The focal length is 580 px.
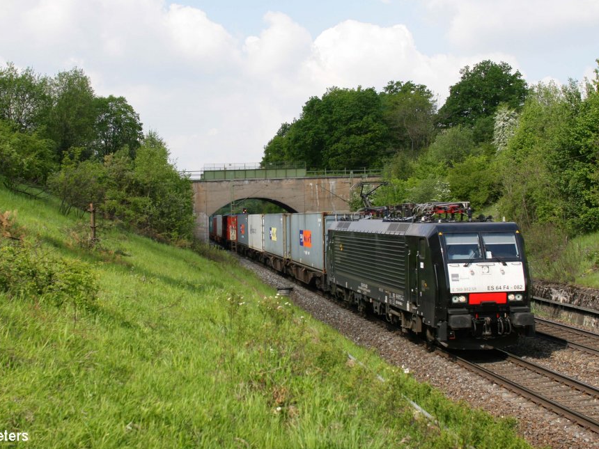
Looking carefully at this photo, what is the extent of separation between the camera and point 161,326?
891 centimetres

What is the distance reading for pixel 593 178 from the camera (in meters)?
23.3

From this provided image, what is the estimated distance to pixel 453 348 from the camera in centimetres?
1255

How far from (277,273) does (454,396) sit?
858 inches

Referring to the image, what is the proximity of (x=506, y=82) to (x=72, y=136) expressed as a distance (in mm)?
54039

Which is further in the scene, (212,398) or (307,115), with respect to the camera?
(307,115)

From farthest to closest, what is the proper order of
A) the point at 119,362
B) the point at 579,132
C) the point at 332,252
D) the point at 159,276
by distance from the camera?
the point at 579,132
the point at 332,252
the point at 159,276
the point at 119,362

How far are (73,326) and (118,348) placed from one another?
66cm

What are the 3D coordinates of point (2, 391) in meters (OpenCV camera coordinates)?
(-2.67, 1.50, 5.15)

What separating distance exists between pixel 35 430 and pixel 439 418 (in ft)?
16.5

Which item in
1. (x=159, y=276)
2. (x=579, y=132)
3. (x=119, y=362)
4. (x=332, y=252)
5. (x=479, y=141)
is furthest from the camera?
(x=479, y=141)

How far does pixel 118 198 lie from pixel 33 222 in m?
13.6

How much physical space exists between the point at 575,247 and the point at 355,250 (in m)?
10.6

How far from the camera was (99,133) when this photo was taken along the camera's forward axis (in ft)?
240

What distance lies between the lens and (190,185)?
43.5 meters

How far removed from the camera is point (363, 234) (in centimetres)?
1691

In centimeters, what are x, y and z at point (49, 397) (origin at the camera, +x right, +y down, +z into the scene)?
(-228, 158, 524)

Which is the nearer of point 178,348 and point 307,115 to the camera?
point 178,348

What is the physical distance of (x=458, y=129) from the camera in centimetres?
5580

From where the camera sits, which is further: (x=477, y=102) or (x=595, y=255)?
(x=477, y=102)

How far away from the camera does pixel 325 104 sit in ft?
252

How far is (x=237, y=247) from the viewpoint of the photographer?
46.4m

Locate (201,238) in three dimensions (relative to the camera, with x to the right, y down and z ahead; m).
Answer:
(-9.07, 1.29, 53.29)
